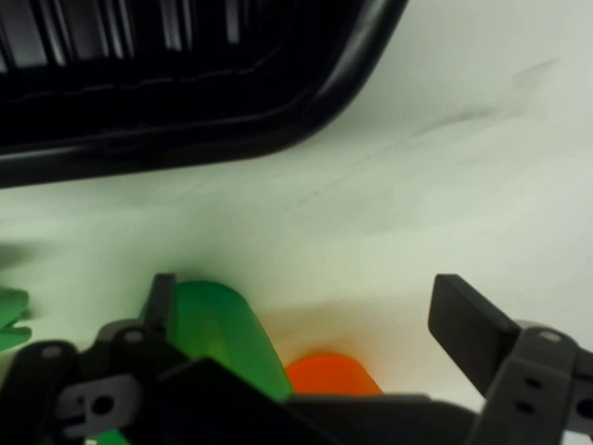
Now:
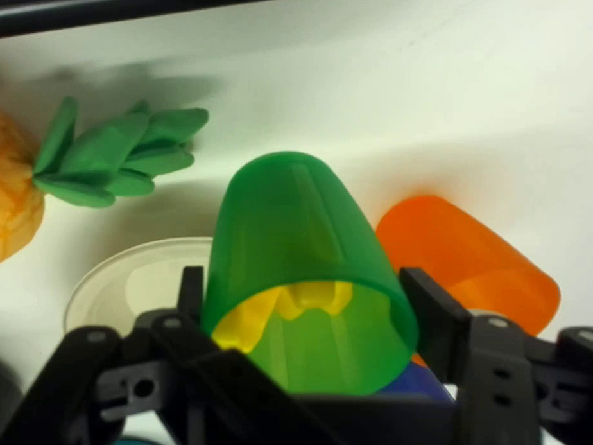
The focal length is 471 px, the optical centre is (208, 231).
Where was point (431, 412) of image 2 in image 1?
on the gripper
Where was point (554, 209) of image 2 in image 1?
hidden
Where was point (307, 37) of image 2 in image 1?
[152, 197]
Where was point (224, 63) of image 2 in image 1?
[48, 227]
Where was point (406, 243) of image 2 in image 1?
hidden
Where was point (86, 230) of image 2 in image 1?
out of view
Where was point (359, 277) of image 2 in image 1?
out of view
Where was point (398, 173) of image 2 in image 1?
[301, 329]
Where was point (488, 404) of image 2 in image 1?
on the gripper
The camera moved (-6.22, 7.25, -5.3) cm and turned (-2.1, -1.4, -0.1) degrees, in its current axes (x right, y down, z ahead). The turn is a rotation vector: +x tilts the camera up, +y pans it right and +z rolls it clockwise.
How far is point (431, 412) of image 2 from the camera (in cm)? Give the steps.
Same point in image 1: it moves with the camera, so can't triangulate
Depth by eye ~ 9.2 cm
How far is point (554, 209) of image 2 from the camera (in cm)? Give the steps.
Same point in image 1: hidden, so can't triangulate
Depth by eye ~ 30.4 cm
